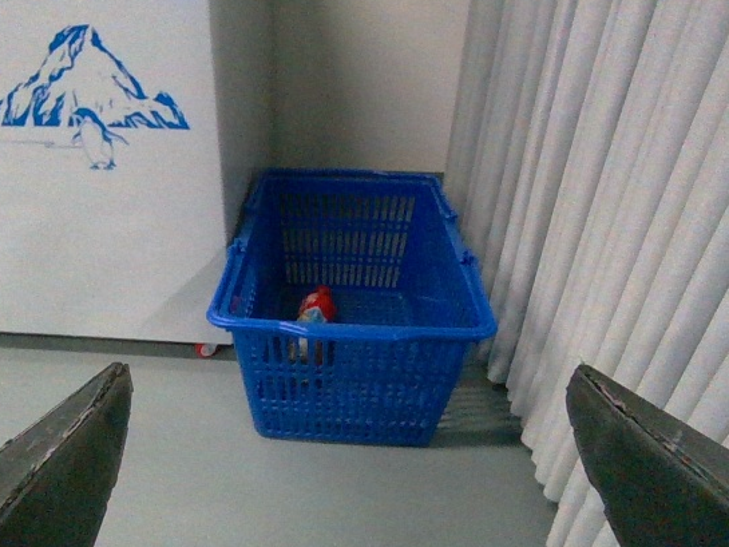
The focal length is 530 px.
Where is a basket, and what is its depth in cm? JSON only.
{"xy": [343, 393], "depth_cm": 72.8}
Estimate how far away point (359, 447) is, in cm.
78.1
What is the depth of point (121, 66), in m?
0.641
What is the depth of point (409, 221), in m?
1.000
